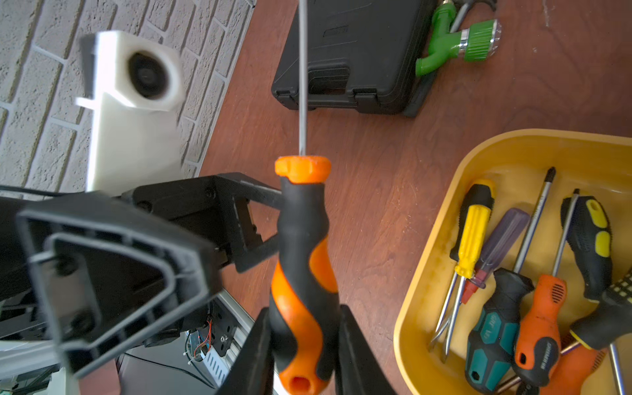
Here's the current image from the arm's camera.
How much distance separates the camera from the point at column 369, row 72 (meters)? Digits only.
0.293

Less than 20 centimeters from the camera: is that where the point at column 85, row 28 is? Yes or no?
no

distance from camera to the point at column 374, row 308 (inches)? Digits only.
11.5

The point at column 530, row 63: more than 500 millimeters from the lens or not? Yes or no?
no

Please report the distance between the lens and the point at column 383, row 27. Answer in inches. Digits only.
11.5

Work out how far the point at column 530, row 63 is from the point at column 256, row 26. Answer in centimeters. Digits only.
58.0

